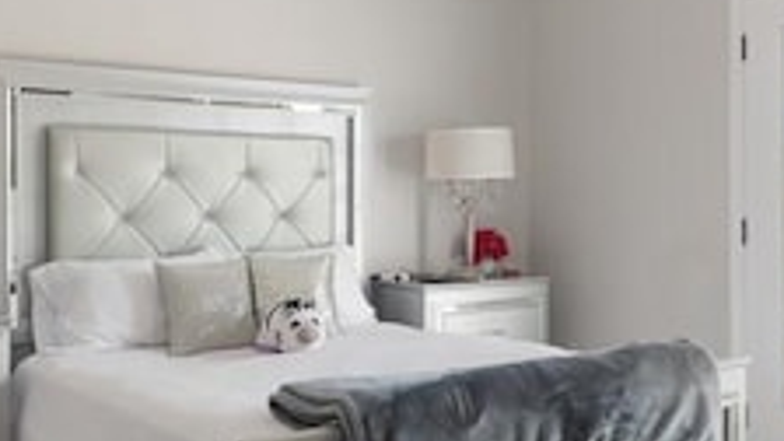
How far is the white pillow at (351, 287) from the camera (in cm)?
404.3
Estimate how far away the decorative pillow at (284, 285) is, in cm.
368.8
